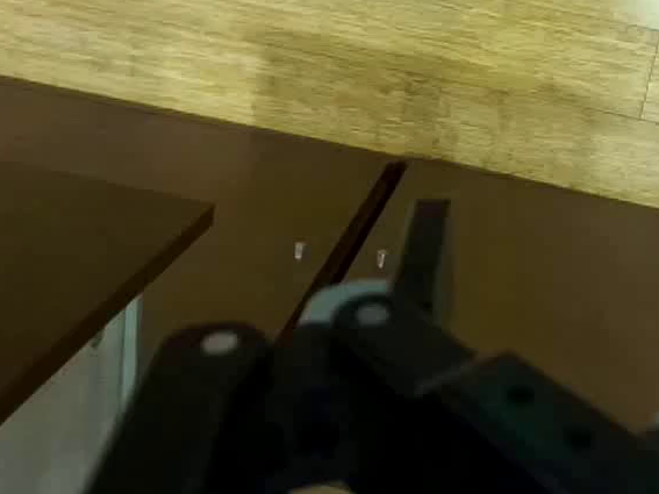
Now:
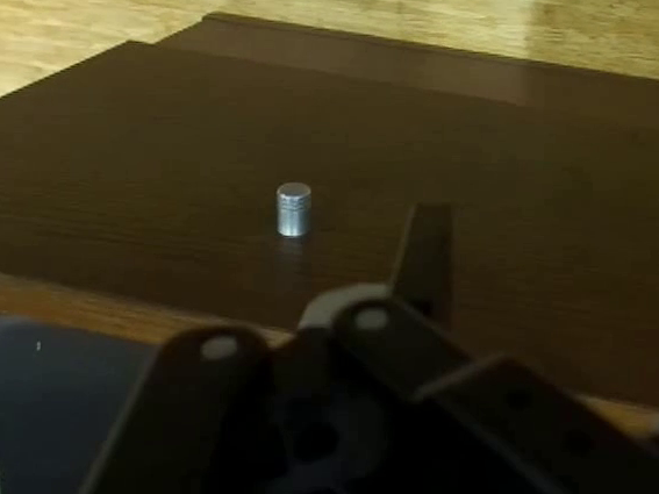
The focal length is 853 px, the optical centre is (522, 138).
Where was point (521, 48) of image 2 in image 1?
[248, 115]
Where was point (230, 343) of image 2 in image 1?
on the gripper
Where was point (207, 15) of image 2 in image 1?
out of view
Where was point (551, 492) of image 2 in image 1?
on the gripper
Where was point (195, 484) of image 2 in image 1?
on the gripper
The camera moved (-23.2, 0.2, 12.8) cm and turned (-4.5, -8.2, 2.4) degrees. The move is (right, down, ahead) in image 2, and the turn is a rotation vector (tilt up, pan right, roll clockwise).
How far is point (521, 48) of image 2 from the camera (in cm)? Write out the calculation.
Match in image 1: (248, 115)
Lens distortion: small
With the camera's turn undone = (248, 115) rotated by (4.5, 8.2, -2.4) degrees = (375, 58)
Disparity in x = 375 - 521 = -146 px
Pixels from centre = 375 - 522 = -147 px
Depth = (focal length · move right - pixels from centre · move ahead) / disparity = (853 · (-23.2) - (-147) · 12.8) / (-146) = (-19789.6 - (-1881.6)) / (-146) = -17908 / (-146) = 122.7 cm
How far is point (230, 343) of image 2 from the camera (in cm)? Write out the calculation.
Match in image 1: it moves with the camera, so can't triangulate
Depth by eye ≈ 10.8 cm
